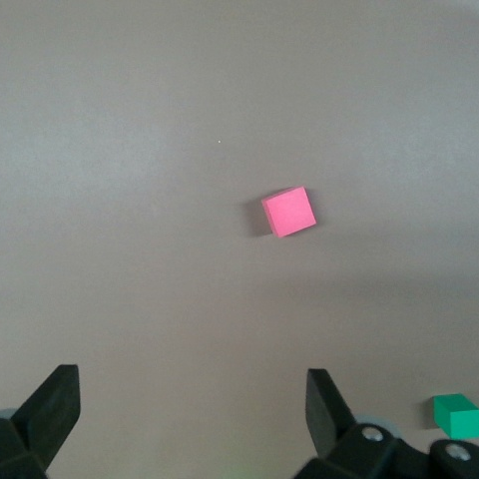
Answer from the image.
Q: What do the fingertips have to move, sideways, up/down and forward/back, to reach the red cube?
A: right by 11.2 cm / up by 7.3 cm / forward by 41.6 cm
